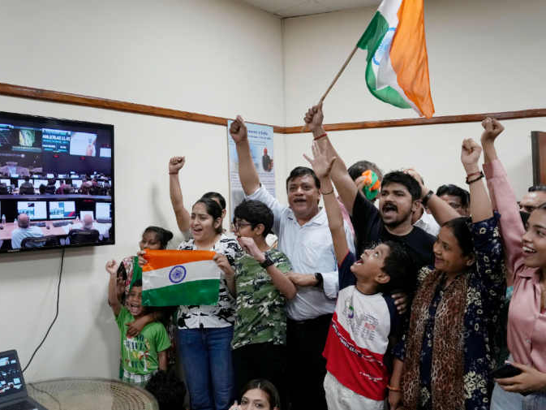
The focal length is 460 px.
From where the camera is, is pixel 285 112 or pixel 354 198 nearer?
pixel 354 198

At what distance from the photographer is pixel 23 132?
2.54 metres

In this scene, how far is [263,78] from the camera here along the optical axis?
457 centimetres

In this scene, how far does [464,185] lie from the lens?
176 inches

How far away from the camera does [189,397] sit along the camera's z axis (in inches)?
124

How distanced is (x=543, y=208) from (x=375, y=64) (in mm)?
1304

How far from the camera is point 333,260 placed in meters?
2.66

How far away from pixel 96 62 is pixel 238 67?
4.91ft

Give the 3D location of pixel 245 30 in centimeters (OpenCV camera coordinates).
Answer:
(-26, -165, 437)

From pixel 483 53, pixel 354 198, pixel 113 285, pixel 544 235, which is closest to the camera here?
pixel 544 235

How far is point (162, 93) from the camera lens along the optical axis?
11.6ft

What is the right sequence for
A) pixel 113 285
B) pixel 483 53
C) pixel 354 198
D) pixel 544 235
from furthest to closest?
pixel 483 53 > pixel 113 285 > pixel 354 198 > pixel 544 235

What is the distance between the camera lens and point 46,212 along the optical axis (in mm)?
2650

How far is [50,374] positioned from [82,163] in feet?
4.37

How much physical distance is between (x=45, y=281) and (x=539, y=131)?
4.10 metres

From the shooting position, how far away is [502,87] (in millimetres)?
4362

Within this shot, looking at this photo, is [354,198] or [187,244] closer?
[354,198]

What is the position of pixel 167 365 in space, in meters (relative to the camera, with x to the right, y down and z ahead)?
(-0.69, 1.05, 2.99)

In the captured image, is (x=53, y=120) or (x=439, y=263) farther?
(x=53, y=120)

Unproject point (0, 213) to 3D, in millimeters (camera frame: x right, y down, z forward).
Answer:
(-1490, 49, 2439)

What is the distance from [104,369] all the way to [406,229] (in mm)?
2193

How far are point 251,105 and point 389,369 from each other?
2939 mm

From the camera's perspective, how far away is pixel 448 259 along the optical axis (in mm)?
1949
